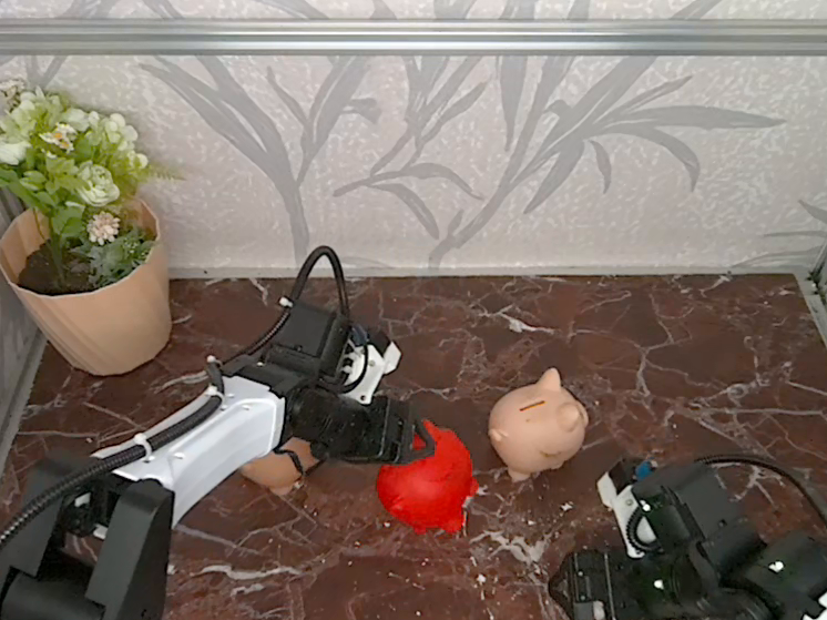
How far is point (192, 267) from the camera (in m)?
1.268
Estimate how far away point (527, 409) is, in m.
0.956
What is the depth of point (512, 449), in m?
0.958
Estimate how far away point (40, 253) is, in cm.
108.0
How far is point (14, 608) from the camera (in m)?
0.504
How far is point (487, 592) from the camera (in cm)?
91.5
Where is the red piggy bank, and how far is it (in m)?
(429, 490), 0.903 m
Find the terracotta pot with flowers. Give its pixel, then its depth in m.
(89, 257), 1.009 m
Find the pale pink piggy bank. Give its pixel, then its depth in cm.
(533, 428), 95.8 cm
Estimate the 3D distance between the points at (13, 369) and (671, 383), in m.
0.933
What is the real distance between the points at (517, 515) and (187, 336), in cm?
52.3
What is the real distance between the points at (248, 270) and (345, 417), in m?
0.512
